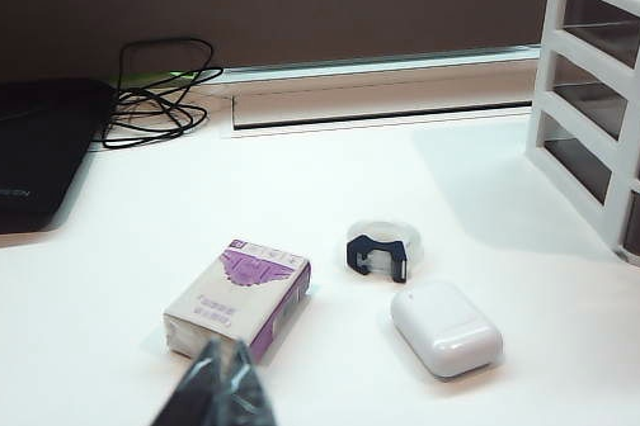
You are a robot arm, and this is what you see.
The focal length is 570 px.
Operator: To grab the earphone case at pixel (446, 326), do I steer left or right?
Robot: Should be right.
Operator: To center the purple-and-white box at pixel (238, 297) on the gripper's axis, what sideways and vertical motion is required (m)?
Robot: The gripper should go 0.016 m to the left and 0.151 m down.
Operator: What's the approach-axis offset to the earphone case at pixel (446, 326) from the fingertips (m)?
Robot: 0.148 m from the fingertips.
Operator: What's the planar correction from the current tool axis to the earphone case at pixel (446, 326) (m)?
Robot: To center the earphone case at pixel (446, 326) on the tool axis, the gripper moves 0.092 m to the right and 0.152 m down.
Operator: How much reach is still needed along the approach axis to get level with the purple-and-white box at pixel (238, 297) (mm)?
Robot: I'd say 165 mm.
